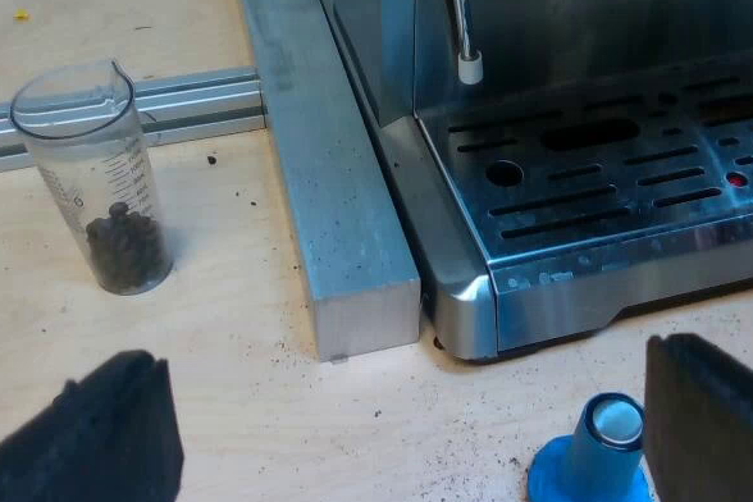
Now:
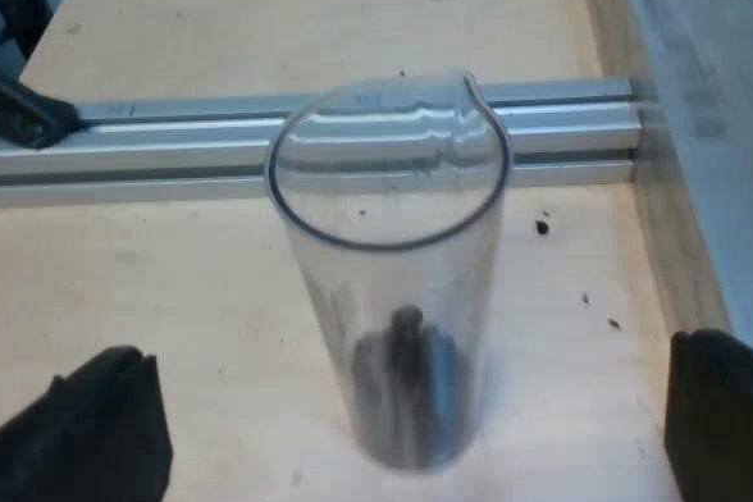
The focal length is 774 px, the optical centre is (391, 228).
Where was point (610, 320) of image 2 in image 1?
[251, 202]
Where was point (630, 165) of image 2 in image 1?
[261, 117]
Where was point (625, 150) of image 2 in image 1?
[256, 108]
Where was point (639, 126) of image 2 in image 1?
[258, 91]
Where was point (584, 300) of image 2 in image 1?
[236, 194]
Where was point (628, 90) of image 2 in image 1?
[252, 72]
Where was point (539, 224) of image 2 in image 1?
[210, 158]
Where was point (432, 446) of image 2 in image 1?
[141, 272]
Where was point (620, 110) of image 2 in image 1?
[249, 84]
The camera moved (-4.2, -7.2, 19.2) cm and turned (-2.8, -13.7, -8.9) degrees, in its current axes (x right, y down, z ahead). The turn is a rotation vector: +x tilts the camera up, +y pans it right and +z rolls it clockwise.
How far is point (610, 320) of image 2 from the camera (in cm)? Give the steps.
Match in image 1: (251, 202)
Lens distortion: small
Without the rotation = (251, 202) rotated by (2.8, 13.7, 8.9) degrees = (445, 158)
Disparity in x = 445 - 610 = -165 px
Pixels from centre = 445 - 391 = 54 px
Depth = (focal length * move right - pixels from centre * move ahead) / disparity = (774 * (-4.2) - 54 * 19.2) / (-165) = (-3250.8 - 1036.8) / (-165) = -4287.6 / (-165) = 26.0 cm
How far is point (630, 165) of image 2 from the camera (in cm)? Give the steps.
Match in image 1: (261, 117)
Lens distortion: small
Without the rotation = (261, 117) rotated by (2.8, 13.7, 8.9) degrees = (468, 75)
Disparity in x = 468 - 630 = -162 px
Pixels from centre = 468 - 391 = 77 px
Depth = (focal length * move right - pixels from centre * move ahead) / disparity = (774 * (-4.2) - 77 * 19.2) / (-162) = (-3250.8 - 1478.4) / (-162) = -4729.2 / (-162) = 29.2 cm
